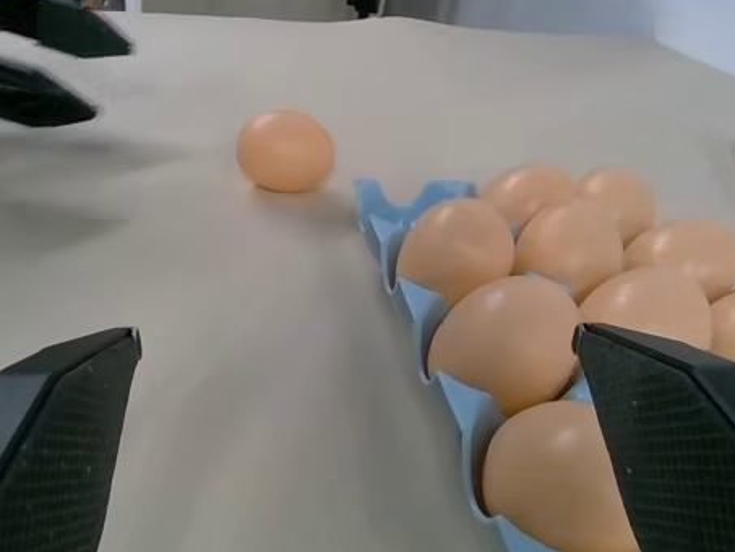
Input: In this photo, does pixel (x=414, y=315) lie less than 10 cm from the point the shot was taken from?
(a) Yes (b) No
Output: b
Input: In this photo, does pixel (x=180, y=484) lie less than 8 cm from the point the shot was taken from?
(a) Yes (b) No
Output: b
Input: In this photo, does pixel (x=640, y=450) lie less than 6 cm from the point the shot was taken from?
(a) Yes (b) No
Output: b
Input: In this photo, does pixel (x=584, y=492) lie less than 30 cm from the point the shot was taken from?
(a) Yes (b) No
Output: a
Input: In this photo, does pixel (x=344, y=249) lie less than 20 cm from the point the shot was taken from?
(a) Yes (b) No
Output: b
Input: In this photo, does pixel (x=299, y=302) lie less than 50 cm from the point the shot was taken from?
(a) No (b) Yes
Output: b
